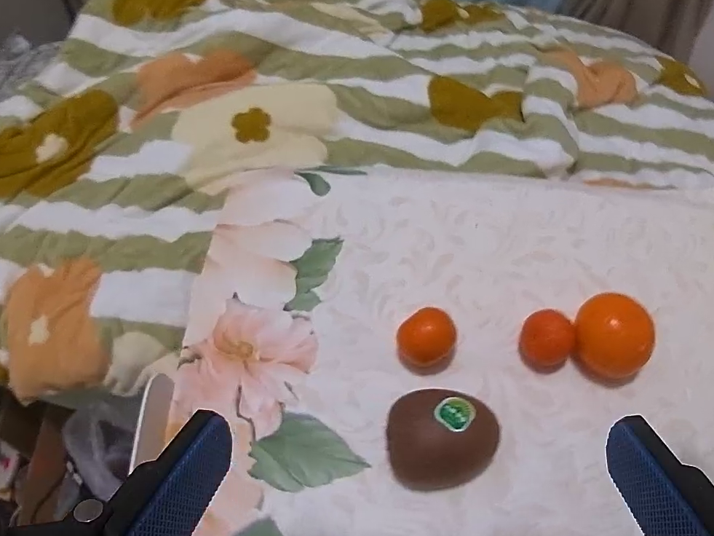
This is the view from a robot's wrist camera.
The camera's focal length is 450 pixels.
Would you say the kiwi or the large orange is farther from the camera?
large orange
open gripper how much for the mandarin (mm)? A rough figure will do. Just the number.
38
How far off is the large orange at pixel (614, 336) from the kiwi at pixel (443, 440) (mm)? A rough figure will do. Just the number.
127
